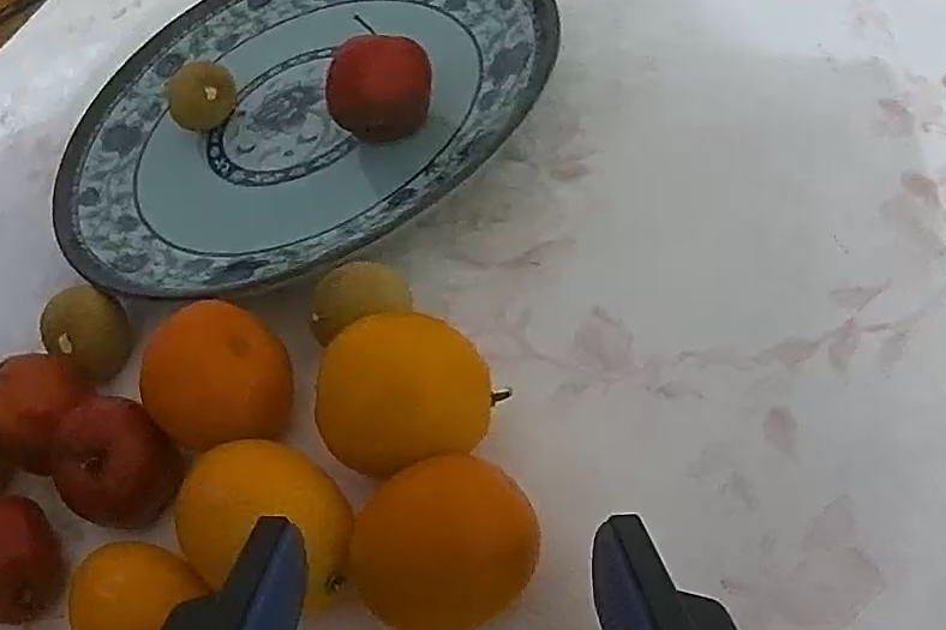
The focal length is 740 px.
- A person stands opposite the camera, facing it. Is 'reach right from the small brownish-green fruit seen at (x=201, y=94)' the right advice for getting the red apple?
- No.
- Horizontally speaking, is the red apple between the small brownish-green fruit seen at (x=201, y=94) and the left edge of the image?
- No.
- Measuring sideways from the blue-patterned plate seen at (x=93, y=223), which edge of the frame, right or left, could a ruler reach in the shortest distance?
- Left.
